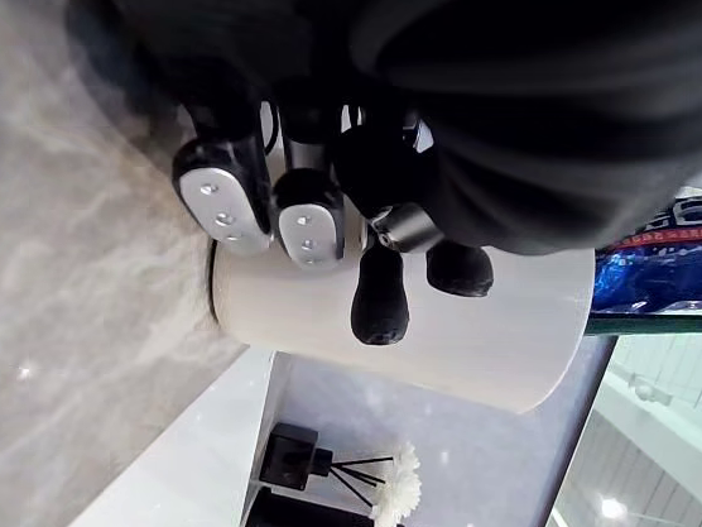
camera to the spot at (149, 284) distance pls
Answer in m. About 0.110 meters
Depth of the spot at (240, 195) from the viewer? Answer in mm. About 90 millimeters
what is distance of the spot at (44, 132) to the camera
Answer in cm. About 6.7 centimeters
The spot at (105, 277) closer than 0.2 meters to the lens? Yes
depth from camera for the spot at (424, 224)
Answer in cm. About 8.0 centimeters
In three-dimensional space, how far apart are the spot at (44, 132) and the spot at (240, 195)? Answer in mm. About 36 millimeters
